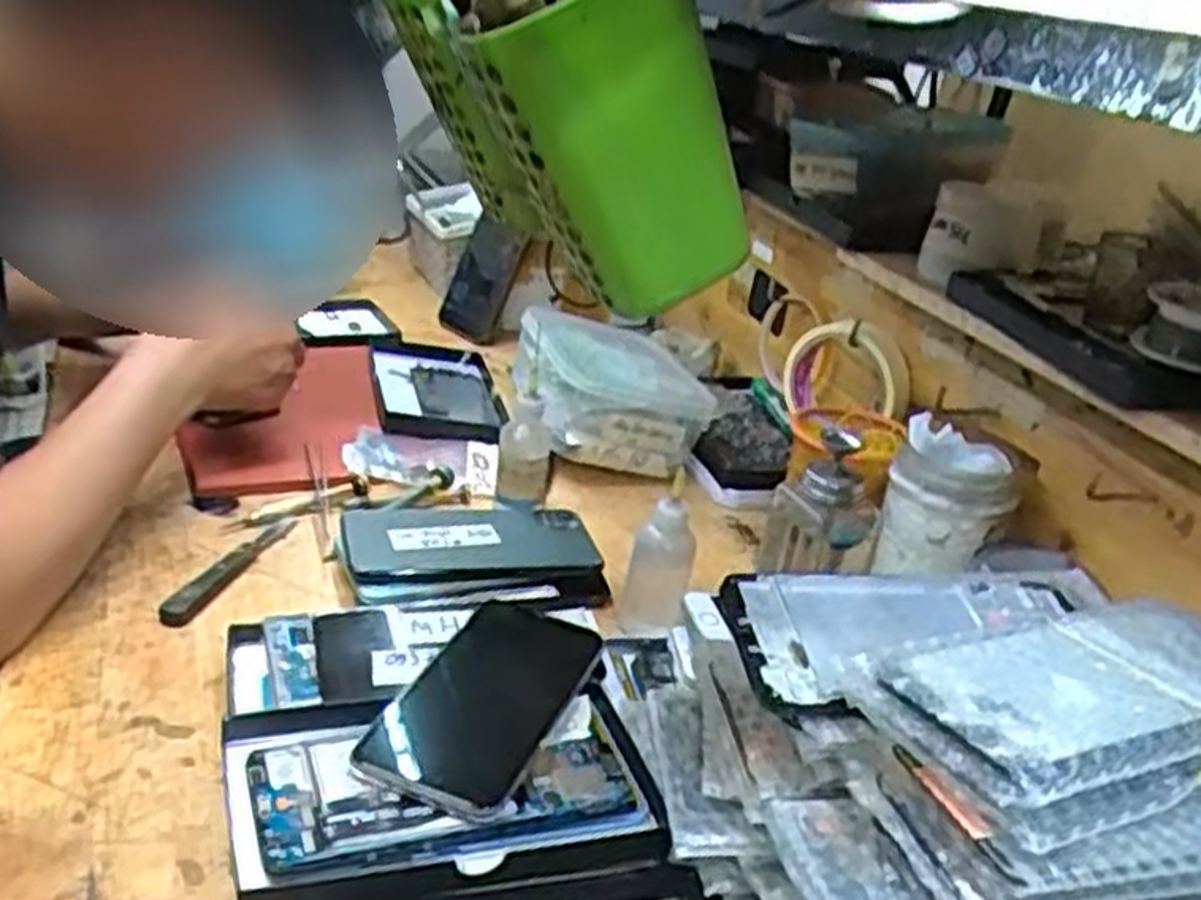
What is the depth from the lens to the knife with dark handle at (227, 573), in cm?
65.7
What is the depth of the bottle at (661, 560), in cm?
63.7
